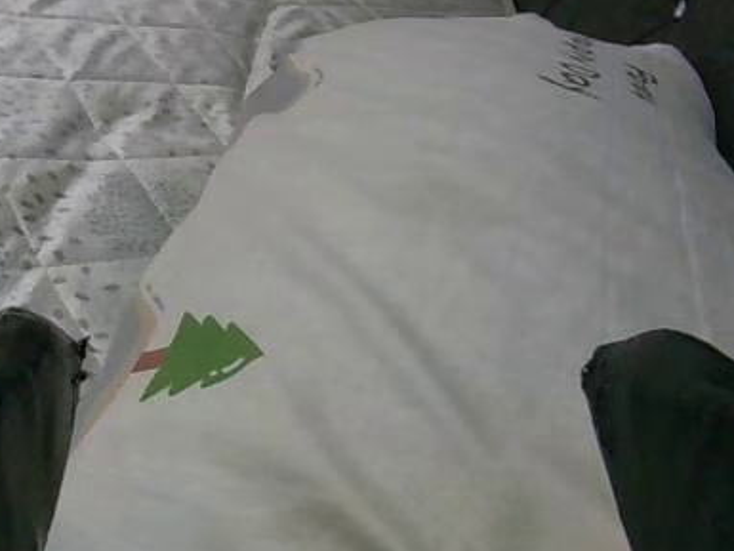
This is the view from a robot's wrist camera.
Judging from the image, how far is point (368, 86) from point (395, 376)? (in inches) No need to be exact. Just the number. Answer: 8
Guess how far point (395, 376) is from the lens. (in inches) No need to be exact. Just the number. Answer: 9
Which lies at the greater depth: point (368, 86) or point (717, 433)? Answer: point (368, 86)
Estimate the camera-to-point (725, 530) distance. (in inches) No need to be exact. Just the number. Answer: 3
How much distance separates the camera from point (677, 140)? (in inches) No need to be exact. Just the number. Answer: 16
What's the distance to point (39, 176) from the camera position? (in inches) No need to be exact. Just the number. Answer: 19
